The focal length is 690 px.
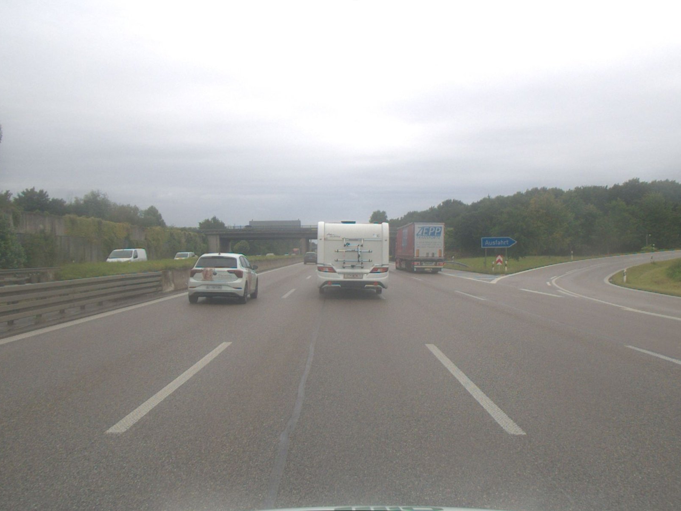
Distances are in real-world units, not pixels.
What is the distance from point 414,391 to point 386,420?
1369 millimetres

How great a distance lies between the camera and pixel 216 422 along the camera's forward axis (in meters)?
6.29

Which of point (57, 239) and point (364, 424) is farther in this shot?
point (57, 239)

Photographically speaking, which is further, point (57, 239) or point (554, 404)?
point (57, 239)

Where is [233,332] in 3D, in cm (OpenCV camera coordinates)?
(-209, 142, 1340)

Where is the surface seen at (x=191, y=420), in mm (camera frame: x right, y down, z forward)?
(-1364, 1433, 6316)

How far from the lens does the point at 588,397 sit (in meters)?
7.50

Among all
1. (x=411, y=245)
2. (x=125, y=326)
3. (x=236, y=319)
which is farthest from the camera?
(x=411, y=245)

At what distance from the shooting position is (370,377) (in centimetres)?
859

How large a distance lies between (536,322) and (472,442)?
36.0 feet

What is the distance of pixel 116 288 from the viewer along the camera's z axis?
20.9 metres

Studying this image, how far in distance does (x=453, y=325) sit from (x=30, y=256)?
216 ft

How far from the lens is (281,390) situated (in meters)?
7.90

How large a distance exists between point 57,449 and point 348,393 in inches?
127

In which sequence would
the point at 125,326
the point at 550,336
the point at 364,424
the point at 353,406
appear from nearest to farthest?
the point at 364,424 → the point at 353,406 → the point at 550,336 → the point at 125,326

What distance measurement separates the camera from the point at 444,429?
20.2 ft

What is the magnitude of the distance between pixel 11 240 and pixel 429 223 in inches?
1582

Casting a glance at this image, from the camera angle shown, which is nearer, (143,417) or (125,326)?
(143,417)

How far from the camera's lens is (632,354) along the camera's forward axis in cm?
1088

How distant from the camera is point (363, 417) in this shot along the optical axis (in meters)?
6.45

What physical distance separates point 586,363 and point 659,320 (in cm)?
792

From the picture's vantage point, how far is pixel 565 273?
5765cm

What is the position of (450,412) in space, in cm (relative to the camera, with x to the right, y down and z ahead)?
(109, 148, 680)
